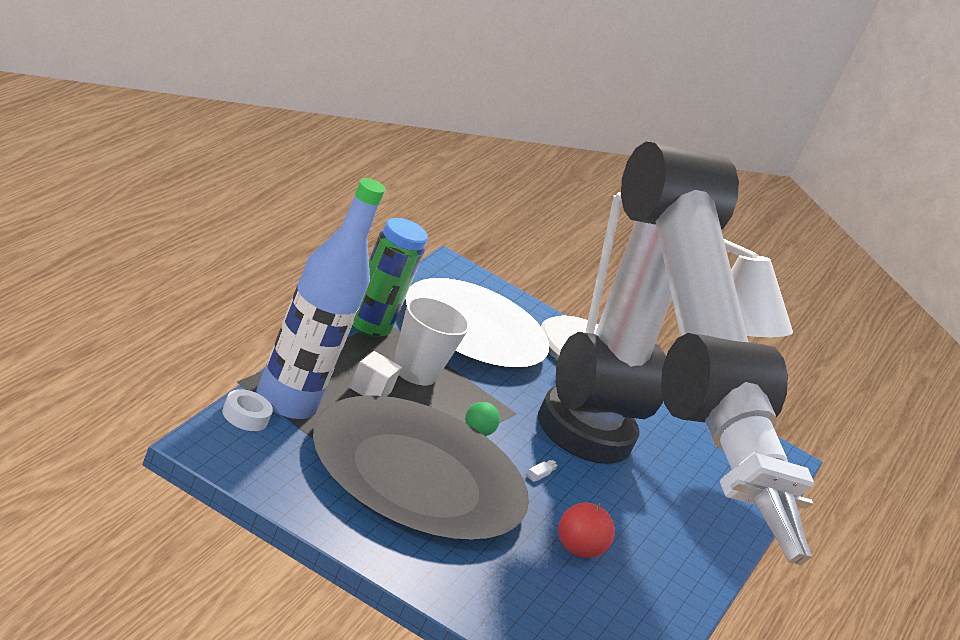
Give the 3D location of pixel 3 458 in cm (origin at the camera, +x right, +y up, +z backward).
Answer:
(-86.2, -25.1, -369.0)

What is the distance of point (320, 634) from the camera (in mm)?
3603

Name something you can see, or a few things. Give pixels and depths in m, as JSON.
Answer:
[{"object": "plate", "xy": [420, 467], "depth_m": 2.400}, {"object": "ball", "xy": [483, 418], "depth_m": 2.492}]

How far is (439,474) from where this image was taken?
2.40 meters

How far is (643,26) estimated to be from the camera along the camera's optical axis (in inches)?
229.03

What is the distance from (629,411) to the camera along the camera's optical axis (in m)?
2.56

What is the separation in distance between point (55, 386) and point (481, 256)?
4.835ft

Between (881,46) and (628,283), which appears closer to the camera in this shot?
(628,283)

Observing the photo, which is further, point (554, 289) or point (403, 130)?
point (403, 130)

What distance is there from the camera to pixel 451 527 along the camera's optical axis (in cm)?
230.2

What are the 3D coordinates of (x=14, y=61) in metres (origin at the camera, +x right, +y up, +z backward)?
(-1.142, 0.634, -5.002)

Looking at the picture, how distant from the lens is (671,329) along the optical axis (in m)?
5.19

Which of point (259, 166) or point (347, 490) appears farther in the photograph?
point (259, 166)

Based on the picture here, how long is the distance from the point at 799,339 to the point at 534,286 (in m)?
0.80

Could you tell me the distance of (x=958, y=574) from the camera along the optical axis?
15.298ft

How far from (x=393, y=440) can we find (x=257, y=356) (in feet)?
6.33

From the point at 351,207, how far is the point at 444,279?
51.1 cm

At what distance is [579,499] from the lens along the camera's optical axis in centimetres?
248.2
